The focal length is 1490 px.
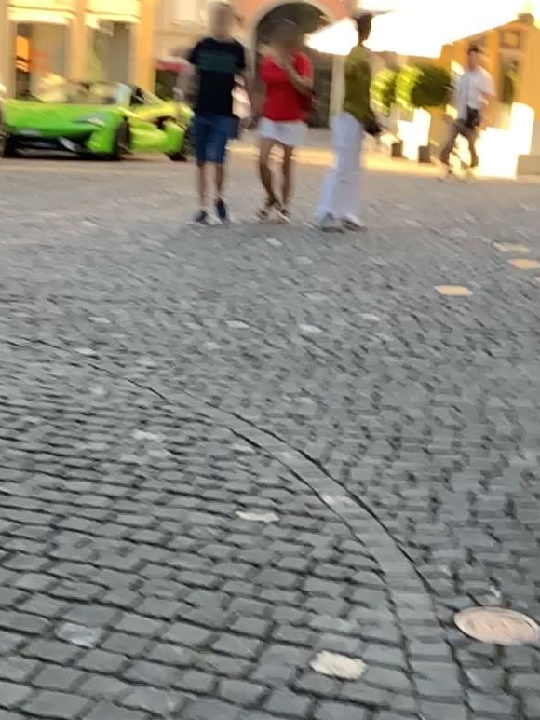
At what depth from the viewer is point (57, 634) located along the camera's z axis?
3.10 meters

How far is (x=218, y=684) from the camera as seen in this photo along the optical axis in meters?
2.94

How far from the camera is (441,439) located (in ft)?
15.9

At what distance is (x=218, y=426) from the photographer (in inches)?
193

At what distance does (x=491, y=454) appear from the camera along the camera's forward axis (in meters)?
4.70

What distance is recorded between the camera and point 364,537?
12.8 feet

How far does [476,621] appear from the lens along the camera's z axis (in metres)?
3.30
